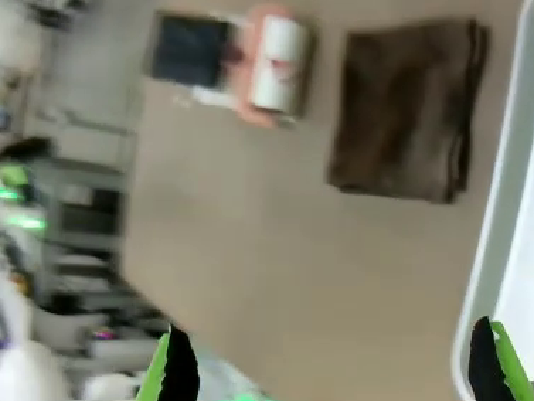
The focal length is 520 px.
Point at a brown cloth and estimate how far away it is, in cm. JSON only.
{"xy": [411, 77], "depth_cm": 45.9}
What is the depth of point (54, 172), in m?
2.032
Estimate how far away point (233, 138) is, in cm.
69.0
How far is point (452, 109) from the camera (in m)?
0.423
